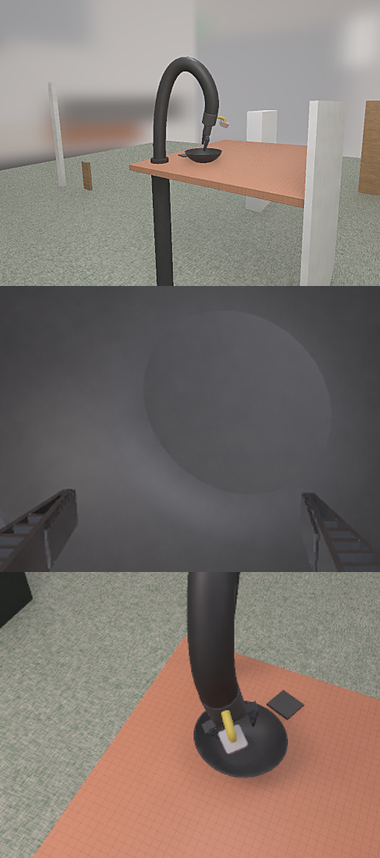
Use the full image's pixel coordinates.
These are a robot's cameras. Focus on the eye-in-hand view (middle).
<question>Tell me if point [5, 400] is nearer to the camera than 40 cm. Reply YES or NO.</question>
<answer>YES</answer>
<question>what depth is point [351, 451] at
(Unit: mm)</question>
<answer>184 mm</answer>
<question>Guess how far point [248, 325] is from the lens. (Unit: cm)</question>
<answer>18.1 cm</answer>
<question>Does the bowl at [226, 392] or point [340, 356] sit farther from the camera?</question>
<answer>The bowl at [226, 392]</answer>
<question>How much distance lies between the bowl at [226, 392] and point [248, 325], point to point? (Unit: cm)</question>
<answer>2.9 cm</answer>
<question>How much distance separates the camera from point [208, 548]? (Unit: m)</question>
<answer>0.221 m</answer>
